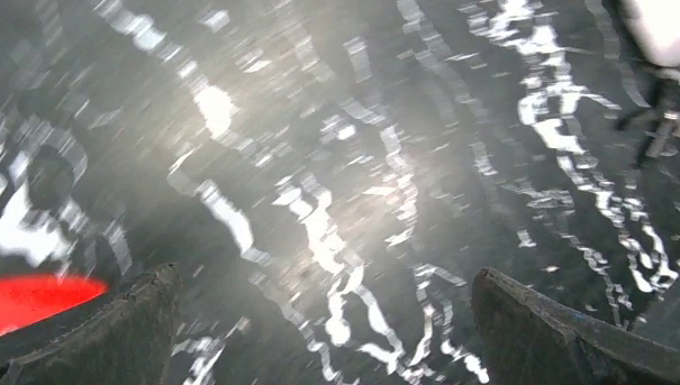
Estimate the extra distance from the camera to the point at (x=366, y=164) compared with the point at (x=553, y=338). A rough figure will do. Say it as you would aloud. nine inches
What's nearer the camera in this picture, the point at (x=560, y=205) or the point at (x=281, y=73)? the point at (x=281, y=73)
The point at (x=499, y=171) is how far from the camera? A rough figure will do. Say it as you would aloud. fourteen inches
